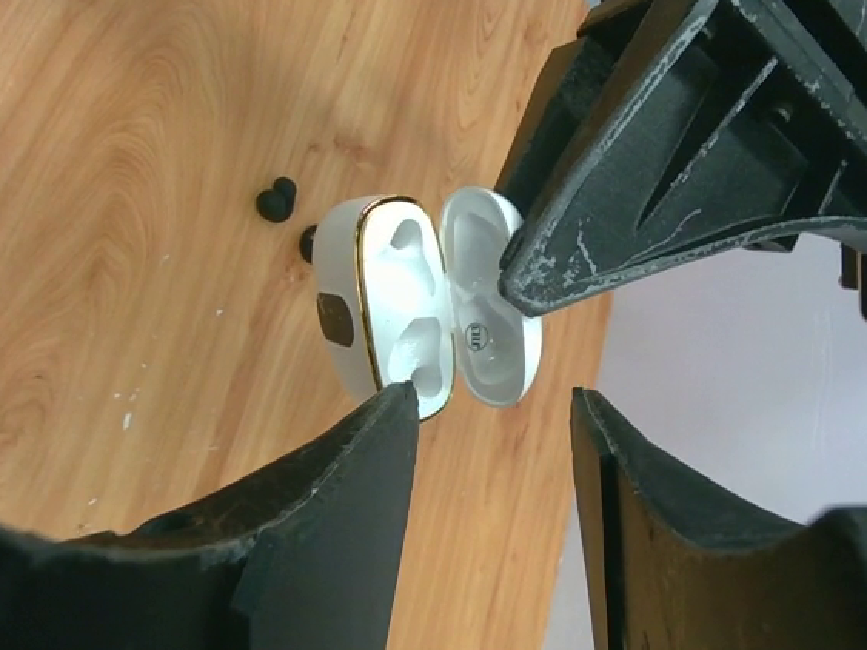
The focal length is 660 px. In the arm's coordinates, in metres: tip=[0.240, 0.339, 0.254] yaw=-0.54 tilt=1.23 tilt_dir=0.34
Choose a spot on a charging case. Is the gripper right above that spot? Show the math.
Charging case: at (421, 324)
Spot straight below the gripper: (1, 354)
Gap right in the picture ~ -0.004 m
Gap up in the picture ~ 0.018 m
Picture right, in the arm's axes = (cos(yaw), sin(yaw)) = (cos(-0.54), sin(-0.54)) = (0.858, -0.514)
Picture up, in the arm's axes = (-sin(yaw), cos(yaw)) = (0.514, 0.858)
Move = gap right * picture right + gap up * picture up = -0.004 * (0.858, -0.514) + 0.018 * (0.514, 0.858) = (0.006, 0.017) m
New position = tip + move = (0.240, 0.339) + (0.006, 0.017) = (0.246, 0.356) m
Distance to move = sqrt(0.006**2 + 0.017**2) = 0.018 m
Lined up (within 0.02 m)? 0.018 < 0.02, so yes
